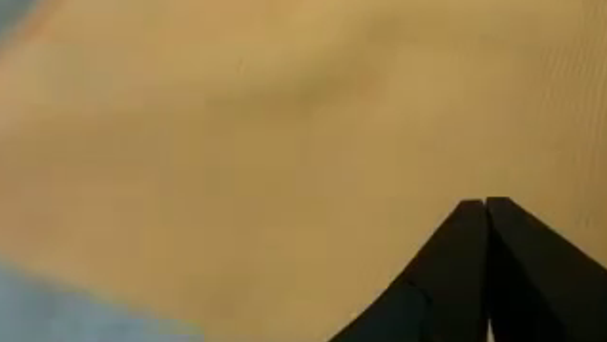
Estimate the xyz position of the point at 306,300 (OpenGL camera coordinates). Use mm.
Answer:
(1, -32, -158)

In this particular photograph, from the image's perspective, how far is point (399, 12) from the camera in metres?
0.17

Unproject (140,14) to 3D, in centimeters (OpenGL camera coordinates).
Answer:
(-4.4, 4.3, -17.7)

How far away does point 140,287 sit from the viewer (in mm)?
161

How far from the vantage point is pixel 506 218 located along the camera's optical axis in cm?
9.2

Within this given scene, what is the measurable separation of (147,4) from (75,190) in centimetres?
5.3

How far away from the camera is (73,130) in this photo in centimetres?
17.1

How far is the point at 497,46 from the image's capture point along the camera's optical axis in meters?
0.17

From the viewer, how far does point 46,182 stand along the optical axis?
168 mm

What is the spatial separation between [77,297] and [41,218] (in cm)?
2.1

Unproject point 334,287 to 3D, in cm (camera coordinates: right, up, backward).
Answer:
(0.8, -2.9, -15.9)

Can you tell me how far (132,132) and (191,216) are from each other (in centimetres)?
2.7

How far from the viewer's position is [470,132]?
16.5 cm

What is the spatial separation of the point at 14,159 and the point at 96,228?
0.03 meters

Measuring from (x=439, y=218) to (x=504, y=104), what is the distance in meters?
0.04

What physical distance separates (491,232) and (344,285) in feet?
0.25

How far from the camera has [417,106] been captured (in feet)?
0.55

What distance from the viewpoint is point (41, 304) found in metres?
0.16
